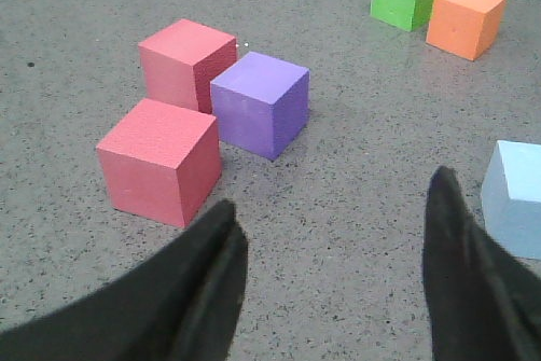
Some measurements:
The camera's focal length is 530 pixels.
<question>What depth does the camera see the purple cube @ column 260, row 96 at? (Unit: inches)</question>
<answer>roughly 16.4 inches</answer>
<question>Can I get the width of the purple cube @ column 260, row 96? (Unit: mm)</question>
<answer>roughly 91 millimeters</answer>
